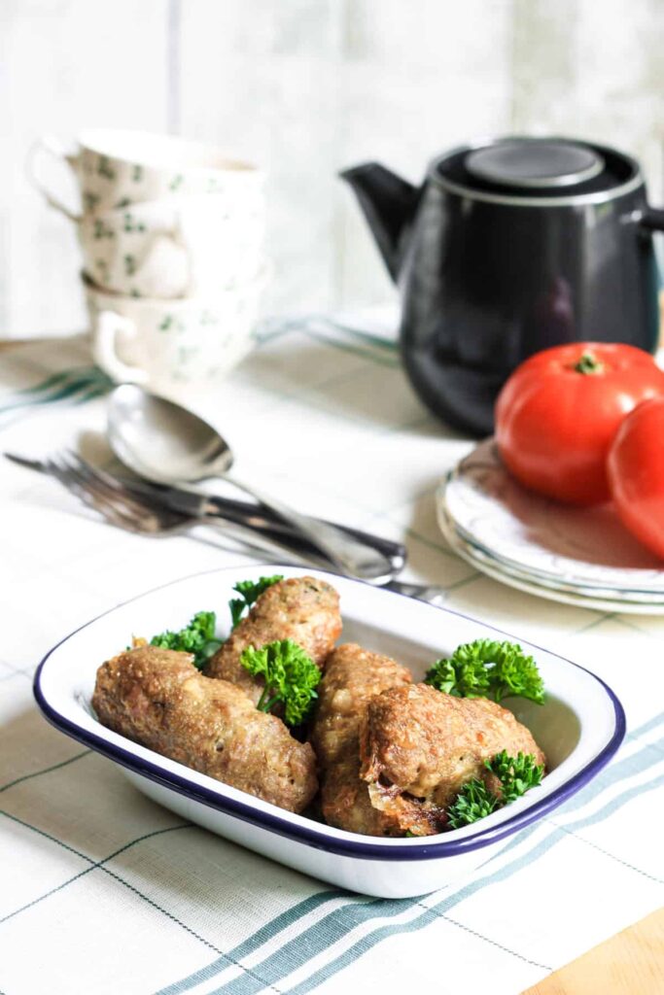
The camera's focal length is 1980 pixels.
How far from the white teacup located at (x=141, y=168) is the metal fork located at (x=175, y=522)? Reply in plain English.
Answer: They're about 16.7 centimetres apart.
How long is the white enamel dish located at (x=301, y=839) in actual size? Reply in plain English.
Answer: 17.6 centimetres, roughly.
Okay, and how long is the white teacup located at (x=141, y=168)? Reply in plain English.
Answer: Estimated 10.5 centimetres.
